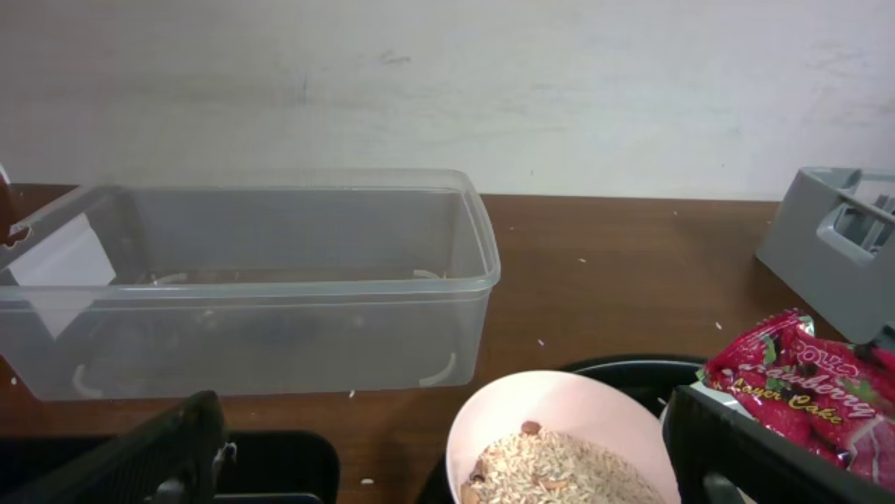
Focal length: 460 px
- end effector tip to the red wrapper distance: 17.4 cm
